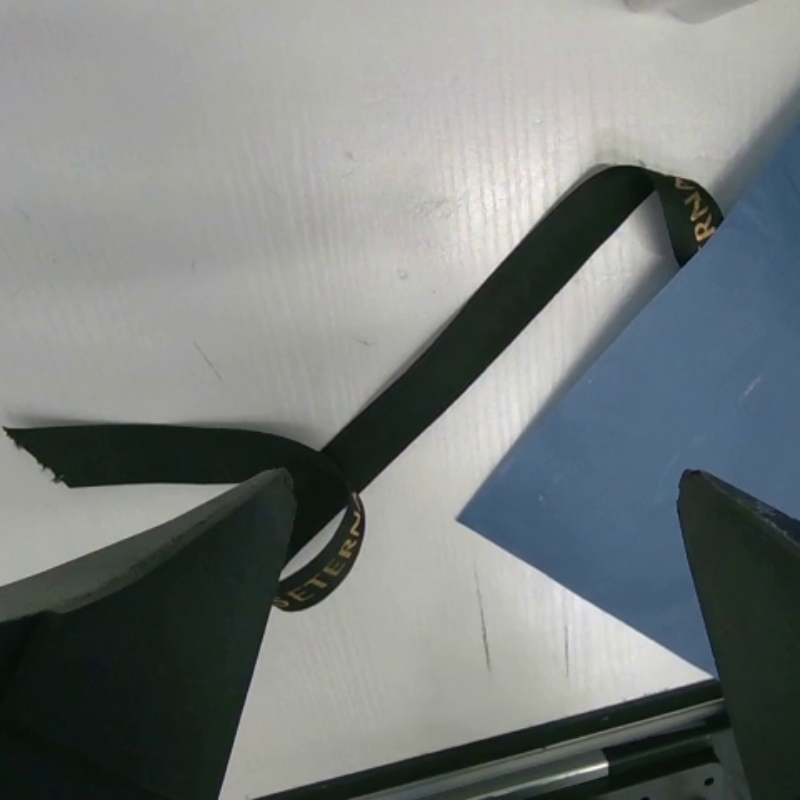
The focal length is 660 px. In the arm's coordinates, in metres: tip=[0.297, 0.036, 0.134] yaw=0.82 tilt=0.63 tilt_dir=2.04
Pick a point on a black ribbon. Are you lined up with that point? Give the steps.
Black ribbon: at (84, 454)
Spot straight below the gripper: (416, 368)
Error right in the image ≈ -0.124 m
Error up in the image ≈ -0.025 m
Image right, in the arm's axes = (cos(yaw), sin(yaw)) = (cos(0.82), sin(0.82)) = (0.682, 0.731)
Image up, in the arm's axes = (-sin(yaw), cos(yaw)) = (-0.731, 0.682)
Move = error right × image right + error up × image up = -0.124 × (0.682, 0.731) + (-0.025) × (-0.731, 0.682) = (-0.066, -0.108) m
Target = tip + move = (0.297, 0.036) + (-0.066, -0.108) = (0.231, -0.072) m
Distance to move = √((-0.066)² + (-0.108)²) = 0.127 m
Lined up (within 0.02 m)? 0.127 ≥ 0.02, so no
